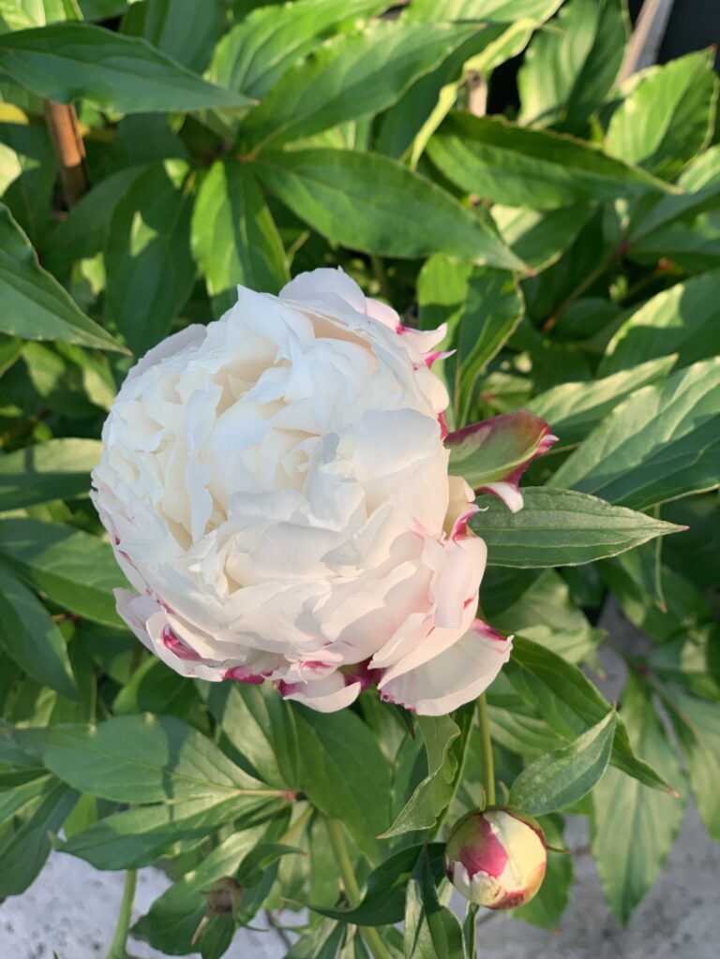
(1) Seen from the camera, which is farther off, the glossy green leaf near 375,203 or the small round bud near 496,857?
[A] the small round bud
[B] the glossy green leaf
Solution: [B] the glossy green leaf
(2) the wooden stake near 67,150 further than 10 inches from cam
[A] Yes
[B] No
Solution: [A] Yes
(3) Estimate depth: the green stem near 486,751.
[A] 29.6 inches
[B] 44.9 inches
[C] 19.5 inches
[D] 68.1 inches
Solution: [C] 19.5 inches
(4) Less than 9.8 inches from the camera: is that where the peony bloom near 300,504 is?
[A] Yes
[B] No
Solution: [B] No
